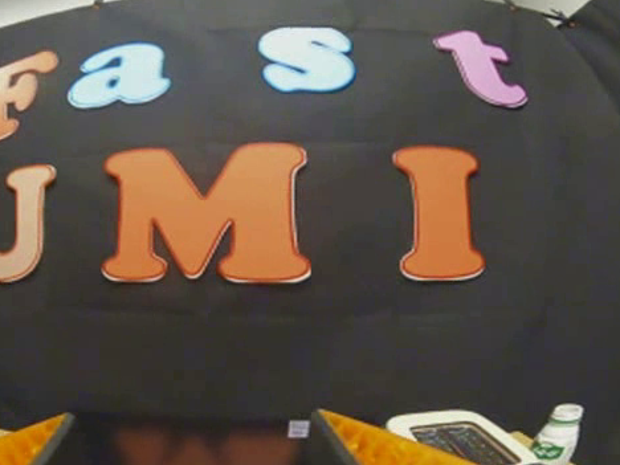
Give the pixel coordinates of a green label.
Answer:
[549, 449]

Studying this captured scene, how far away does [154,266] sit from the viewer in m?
0.65

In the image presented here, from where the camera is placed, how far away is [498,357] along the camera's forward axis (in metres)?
0.66

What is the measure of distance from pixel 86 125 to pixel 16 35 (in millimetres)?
322

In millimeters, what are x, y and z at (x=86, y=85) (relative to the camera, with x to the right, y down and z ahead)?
(-357, -288, 674)

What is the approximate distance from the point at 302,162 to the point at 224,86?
0.578ft

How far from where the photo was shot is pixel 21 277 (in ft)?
2.09

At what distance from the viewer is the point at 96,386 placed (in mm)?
631

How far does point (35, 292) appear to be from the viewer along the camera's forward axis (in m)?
0.64

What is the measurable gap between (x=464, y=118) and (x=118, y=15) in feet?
2.09

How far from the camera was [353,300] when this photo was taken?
65.7cm

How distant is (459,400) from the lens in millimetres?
652

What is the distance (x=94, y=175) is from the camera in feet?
2.15

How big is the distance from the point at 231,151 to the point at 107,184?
0.20 m

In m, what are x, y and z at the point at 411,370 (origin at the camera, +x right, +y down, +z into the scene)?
(0.172, 0.198, 0.653)
